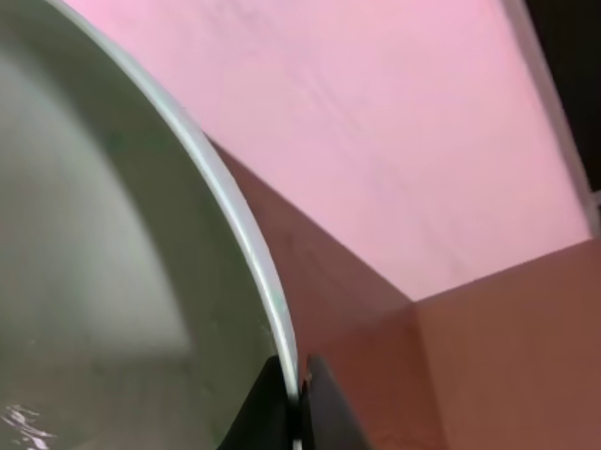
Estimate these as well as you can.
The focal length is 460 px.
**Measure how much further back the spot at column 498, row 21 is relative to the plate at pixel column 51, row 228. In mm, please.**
372 millimetres.

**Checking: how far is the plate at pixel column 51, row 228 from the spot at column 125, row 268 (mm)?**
24 millimetres.

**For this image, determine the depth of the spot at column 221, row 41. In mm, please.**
488 millimetres.

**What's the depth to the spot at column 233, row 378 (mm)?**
117 millimetres.

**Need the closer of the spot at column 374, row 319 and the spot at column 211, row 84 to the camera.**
The spot at column 211, row 84.

